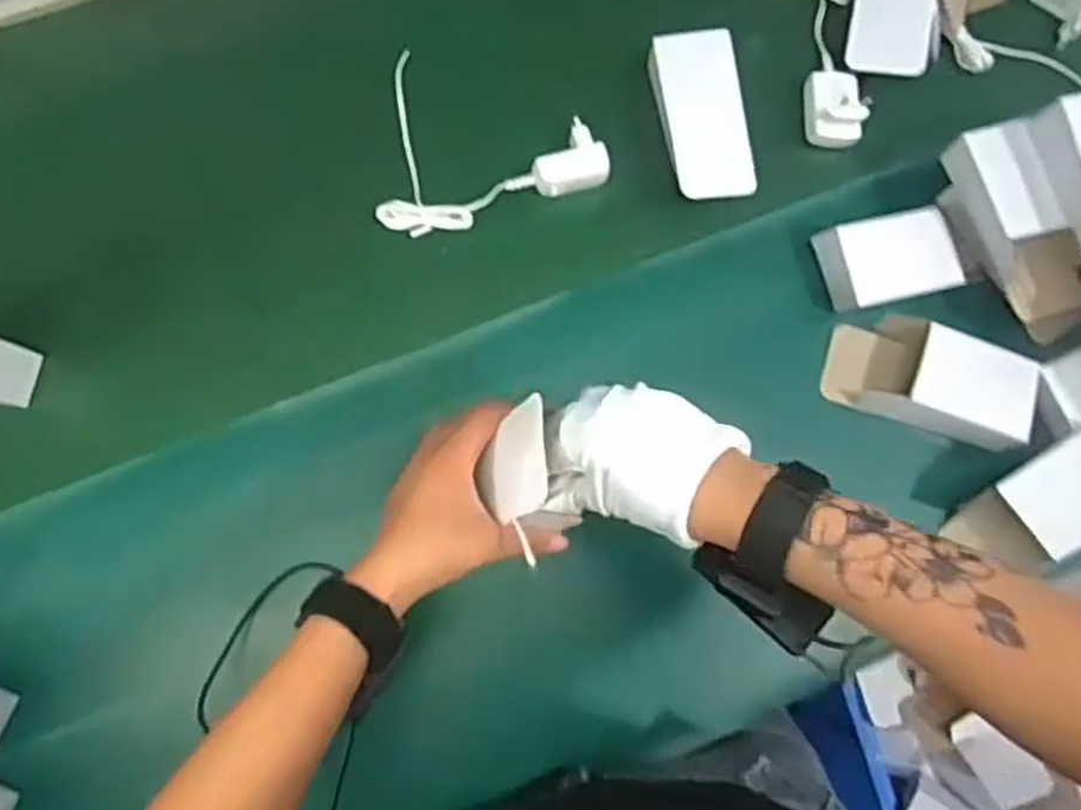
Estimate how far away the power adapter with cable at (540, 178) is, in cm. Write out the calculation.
Edges: (401, 150), (608, 150)
Physical size: about 17.3 cm
Size in pixels = 608 - 401 = 207 px
Focal length: about 850 px
Depth = focal length * physical size / size in pixels = 850 * 17.3 / 207 = 71.0 cm
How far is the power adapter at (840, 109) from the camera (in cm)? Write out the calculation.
Edges: (836, 69), (836, 150)
Physical size: about 6.8 cm
Size in pixels = 150 - 69 = 81 px
Depth = focal length * physical size / size in pixels = 850 * 6.8 / 81 = 71.4 cm
